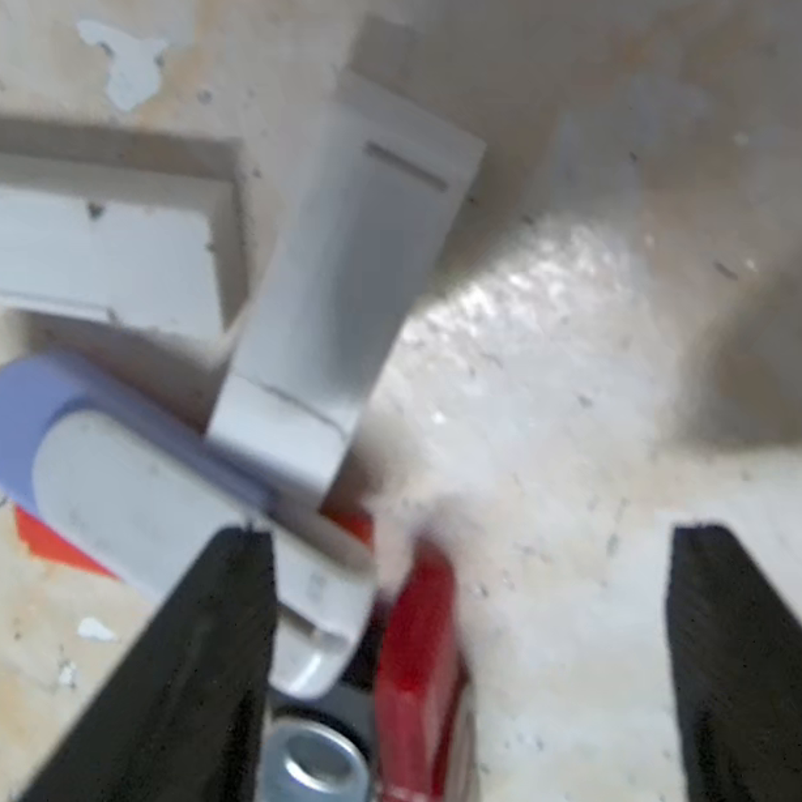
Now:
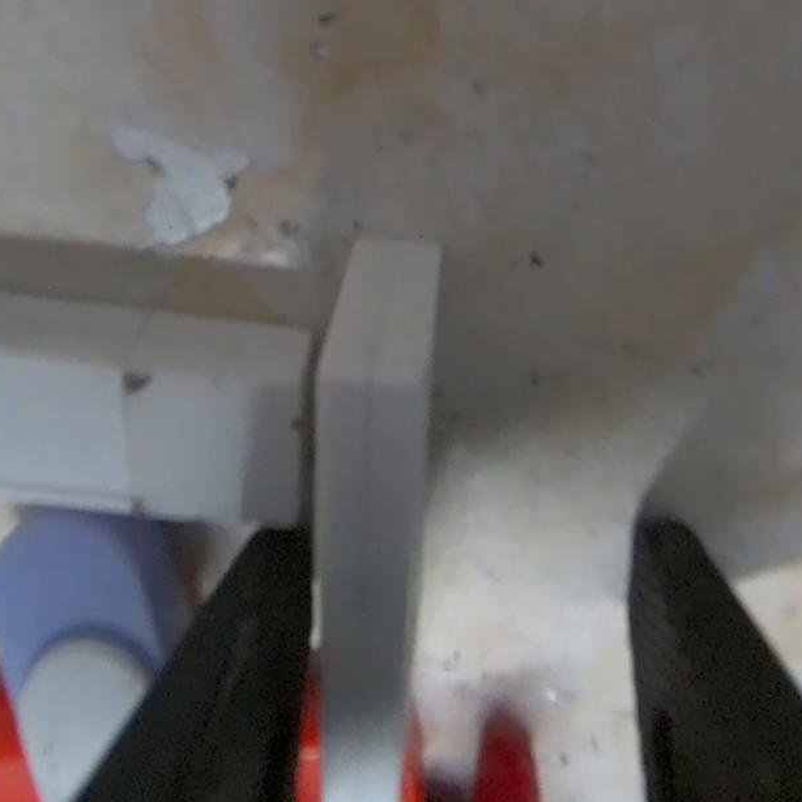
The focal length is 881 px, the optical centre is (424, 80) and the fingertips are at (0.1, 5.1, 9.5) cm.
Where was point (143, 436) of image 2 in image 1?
[107, 258]
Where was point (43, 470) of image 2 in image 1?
[48, 285]
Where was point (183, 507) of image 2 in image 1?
[141, 318]
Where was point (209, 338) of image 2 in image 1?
[155, 186]
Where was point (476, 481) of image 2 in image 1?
[374, 319]
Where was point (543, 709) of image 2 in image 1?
[459, 539]
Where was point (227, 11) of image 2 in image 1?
out of view
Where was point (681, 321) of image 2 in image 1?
[509, 175]
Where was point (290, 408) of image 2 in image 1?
[212, 235]
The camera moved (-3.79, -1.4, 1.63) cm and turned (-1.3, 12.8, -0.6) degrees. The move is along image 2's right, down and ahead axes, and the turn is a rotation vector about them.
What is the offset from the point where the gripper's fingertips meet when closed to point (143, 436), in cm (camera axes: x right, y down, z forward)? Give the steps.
Match in image 1: (107, 258)
Lens distortion: small
Without the rotation = (107, 258) rotated by (1.3, -12.8, 0.6) degrees = (-139, 252)
Parallax in x = -139 - 143 = -282 px
Pixels from centre = -139 - 424 = -563 px
Depth = (focal length × move right - pixels from centre × move ahead) / parallax = (881 × (-3.79) - (-563) × 1.63) / (-282) = (-3338.99 - (-917.69)) / (-282) = -2421.3 / (-282) = 8.6 cm
Right of the camera ≈ -2.8 cm
Down from the camera ≈ 3.3 cm
From the fingertips = (right, down, depth) - fingertips = (-2.8, 3.3, 8.6) - (0.1, 5.1, 9.5) = (-2.9, -1.8, -0.9) cm
Would the fingertips close on that exact spot? no
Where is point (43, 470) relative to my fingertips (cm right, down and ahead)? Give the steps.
Match in image 1: (48, 285)
Lens distortion: small
Without the rotation = (48, 285) rotated by (1.3, -12.8, 0.6) degrees = (-213, 285)
Parallax in x = -213 - 43 = -256 px
Pixels from centre = -213 - 424 = -637 px
Depth = (focal length × move right - pixels from centre × move ahead) / parallax = (881 × (-3.79) - (-637) × 1.63) / (-256) = (-3338.99 - (-1038.31)) / (-256) = -2300.68 / (-256) = 9.0 cm
Right of the camera ≈ -3.9 cm
Down from the camera ≈ 3.7 cm
From the fingertips = (right, down, depth) - fingertips = (-3.9, 3.7, 9.0) - (0.1, 5.1, 9.5) = (-4.0, -1.4, -0.5) cm
Would the fingertips close on that exact spot? maybe
